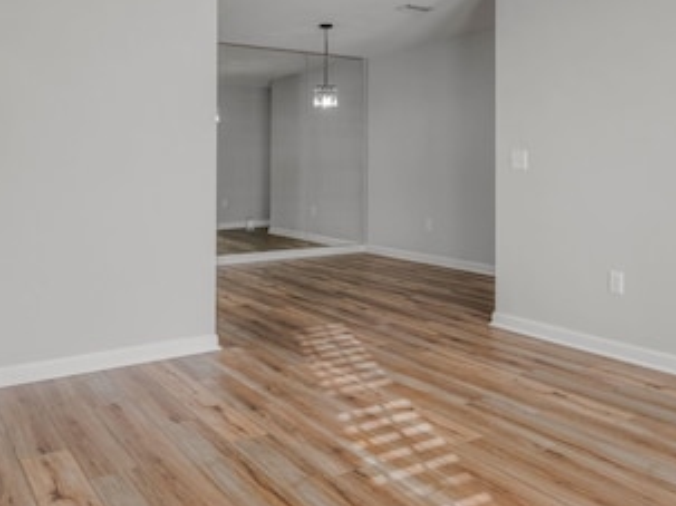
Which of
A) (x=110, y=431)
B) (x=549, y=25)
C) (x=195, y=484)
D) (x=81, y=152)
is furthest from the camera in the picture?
(x=549, y=25)

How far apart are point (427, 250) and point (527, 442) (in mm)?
4524

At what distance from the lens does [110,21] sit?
10.8ft

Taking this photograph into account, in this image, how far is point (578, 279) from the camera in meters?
4.01

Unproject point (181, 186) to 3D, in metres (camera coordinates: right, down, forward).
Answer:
(-0.93, -0.41, 3.66)

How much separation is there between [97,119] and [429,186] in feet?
14.2

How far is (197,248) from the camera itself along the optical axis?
148 inches

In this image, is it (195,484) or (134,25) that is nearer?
(195,484)

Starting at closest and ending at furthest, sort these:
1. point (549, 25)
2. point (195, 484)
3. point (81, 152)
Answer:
point (195, 484) < point (81, 152) < point (549, 25)

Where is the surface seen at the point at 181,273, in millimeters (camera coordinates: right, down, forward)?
(-930, 103, 3720)

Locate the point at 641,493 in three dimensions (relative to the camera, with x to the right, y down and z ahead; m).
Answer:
(1.01, 0.79, 2.32)

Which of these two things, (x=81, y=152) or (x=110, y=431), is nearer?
(x=110, y=431)

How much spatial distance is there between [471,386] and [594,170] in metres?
1.56

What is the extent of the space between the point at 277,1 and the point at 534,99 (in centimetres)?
223

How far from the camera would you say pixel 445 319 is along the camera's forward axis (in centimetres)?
463

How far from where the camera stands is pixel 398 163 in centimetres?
736

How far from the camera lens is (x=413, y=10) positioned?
528 centimetres

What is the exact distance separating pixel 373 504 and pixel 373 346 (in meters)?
1.78

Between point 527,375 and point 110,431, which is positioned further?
point 527,375

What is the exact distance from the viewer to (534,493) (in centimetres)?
229

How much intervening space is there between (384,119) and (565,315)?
404 centimetres

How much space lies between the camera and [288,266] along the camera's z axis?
21.9 feet

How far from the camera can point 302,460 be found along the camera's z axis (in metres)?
2.47
